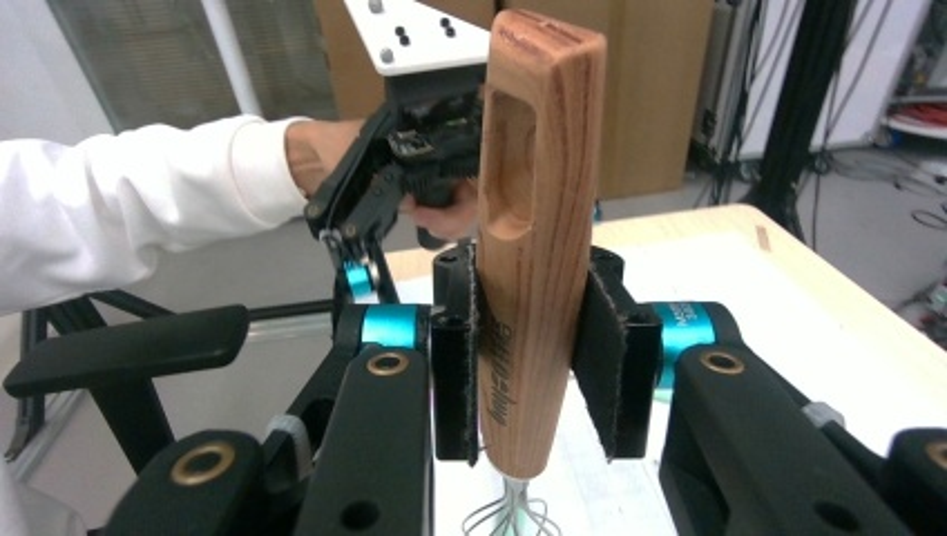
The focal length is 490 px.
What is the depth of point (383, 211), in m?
0.241
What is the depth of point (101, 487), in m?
1.128
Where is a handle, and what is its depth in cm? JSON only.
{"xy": [543, 90], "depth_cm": 7.0}
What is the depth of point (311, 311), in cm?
154.8
